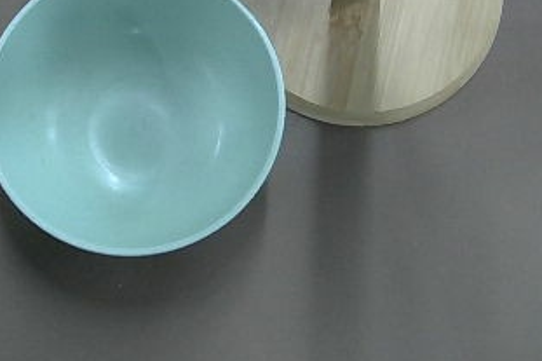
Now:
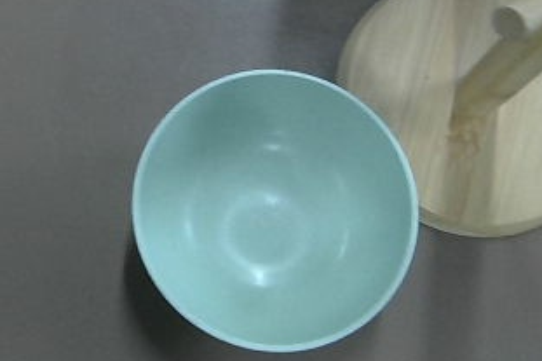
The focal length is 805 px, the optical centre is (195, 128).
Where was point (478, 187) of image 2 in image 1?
[362, 73]
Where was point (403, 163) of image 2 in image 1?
[268, 48]
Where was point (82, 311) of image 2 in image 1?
out of view
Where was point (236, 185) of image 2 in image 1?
[106, 91]
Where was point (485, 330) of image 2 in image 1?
[376, 221]
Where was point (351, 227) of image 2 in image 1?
[226, 124]
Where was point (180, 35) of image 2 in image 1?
out of view
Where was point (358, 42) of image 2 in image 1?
out of view
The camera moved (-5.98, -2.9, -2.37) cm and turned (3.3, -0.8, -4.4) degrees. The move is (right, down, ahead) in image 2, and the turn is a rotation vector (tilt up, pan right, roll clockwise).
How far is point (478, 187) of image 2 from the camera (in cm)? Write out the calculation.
In image 1: (362, 73)
Lens distortion: small
Without the rotation = (362, 73) rotated by (-3.3, 0.8, 4.4) degrees = (375, 133)
Disparity in x = 375 − 478 = -103 px
Pixels from centre = 375 − 195 = 180 px
Depth = (focal length × move right − pixels from centre × move ahead) / disparity = (805 × (-5.98) − 180 × (-2.37)) / (-103) = (-4813.9 − (-426.6)) / (-103) = -4387.3 / (-103) = 42.6 cm
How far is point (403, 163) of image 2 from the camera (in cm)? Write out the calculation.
In image 1: (268, 48)
Lens distortion: small
Without the rotation = (268, 48) rotated by (-3.3, 0.8, 4.4) degrees = (283, 101)
Disparity in x = 283 − 403 = -120 px
Pixels from centre = 283 − 195 = 88 px
Depth = (focal length × move right − pixels from centre × move ahead) / disparity = (805 × (-5.98) − 88 × (-2.37)) / (-120) = (-4813.9 − (-208.56)) / (-120) = -4605.34 / (-120) = 38.4 cm
